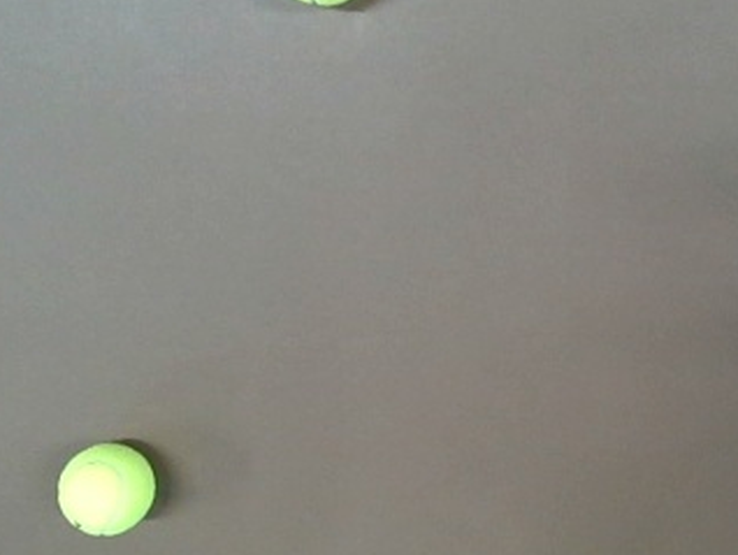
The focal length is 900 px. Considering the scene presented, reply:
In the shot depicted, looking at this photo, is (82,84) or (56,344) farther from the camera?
(56,344)

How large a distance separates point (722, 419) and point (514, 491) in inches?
6.65

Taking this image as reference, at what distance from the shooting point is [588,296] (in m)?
0.640

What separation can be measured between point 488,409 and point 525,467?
0.056 m

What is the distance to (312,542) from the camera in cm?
72.6

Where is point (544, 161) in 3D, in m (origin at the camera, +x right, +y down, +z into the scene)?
(0.123, -0.081, 0.622)

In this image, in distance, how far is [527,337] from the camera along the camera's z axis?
2.149ft

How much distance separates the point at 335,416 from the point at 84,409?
0.637ft

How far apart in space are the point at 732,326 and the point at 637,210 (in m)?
0.113

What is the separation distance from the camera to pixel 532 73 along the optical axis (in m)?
0.608

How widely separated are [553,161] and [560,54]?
73mm

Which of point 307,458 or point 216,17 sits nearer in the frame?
point 216,17

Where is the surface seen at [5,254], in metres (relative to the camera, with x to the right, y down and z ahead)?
(-0.264, -0.017, 0.703)

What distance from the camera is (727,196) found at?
0.607 meters

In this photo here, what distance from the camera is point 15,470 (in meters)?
0.749

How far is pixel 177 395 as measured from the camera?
27.99 inches

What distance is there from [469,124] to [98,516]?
1.282 feet

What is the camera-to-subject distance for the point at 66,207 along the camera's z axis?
68.6cm

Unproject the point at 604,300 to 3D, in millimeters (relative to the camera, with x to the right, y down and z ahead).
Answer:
(172, 17, 640)

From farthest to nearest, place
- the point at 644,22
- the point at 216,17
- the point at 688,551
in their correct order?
1. the point at 688,551
2. the point at 216,17
3. the point at 644,22

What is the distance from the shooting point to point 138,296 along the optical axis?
2.280ft

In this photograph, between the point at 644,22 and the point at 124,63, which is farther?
the point at 124,63

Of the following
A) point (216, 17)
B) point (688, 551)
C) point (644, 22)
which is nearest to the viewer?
point (644, 22)
